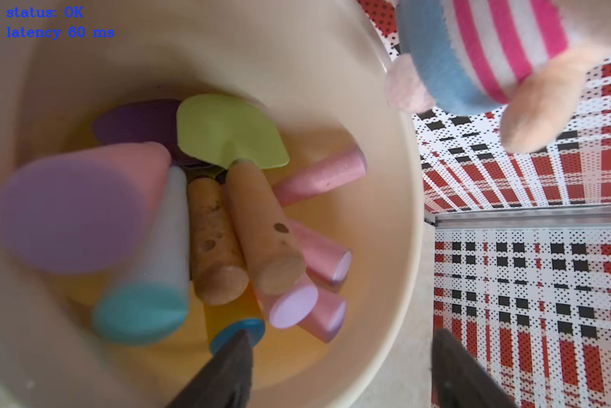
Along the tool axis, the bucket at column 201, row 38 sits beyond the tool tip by 10 cm.
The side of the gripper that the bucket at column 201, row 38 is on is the left.
